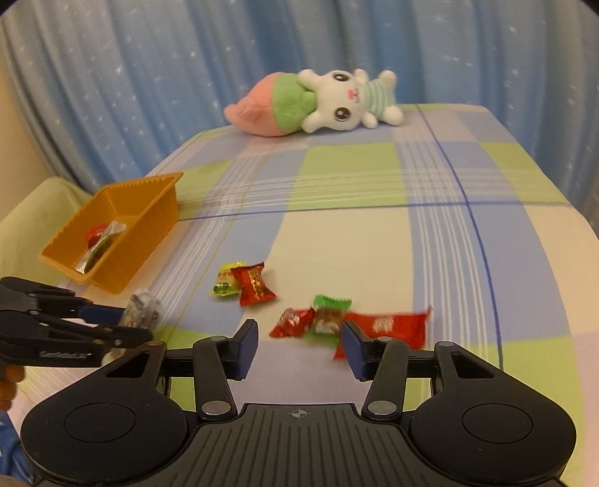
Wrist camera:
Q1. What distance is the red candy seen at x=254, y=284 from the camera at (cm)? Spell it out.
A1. Twenty-six centimetres

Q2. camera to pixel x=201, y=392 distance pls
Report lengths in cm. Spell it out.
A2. Six centimetres

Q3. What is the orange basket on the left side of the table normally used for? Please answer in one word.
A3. Storage

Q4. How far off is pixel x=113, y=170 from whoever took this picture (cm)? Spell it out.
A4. One hundred five centimetres

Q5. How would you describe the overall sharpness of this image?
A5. Slightly soft and grainy

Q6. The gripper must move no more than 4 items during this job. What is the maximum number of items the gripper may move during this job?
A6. The gripper may move no more than 4 items.

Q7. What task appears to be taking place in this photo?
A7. Wrapped items resembling candies appear to be being picked up from the table and placed into a container.

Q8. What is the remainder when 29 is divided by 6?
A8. The remainder is five

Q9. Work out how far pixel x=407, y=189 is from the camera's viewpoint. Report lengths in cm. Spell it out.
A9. Thirty-three centimetres

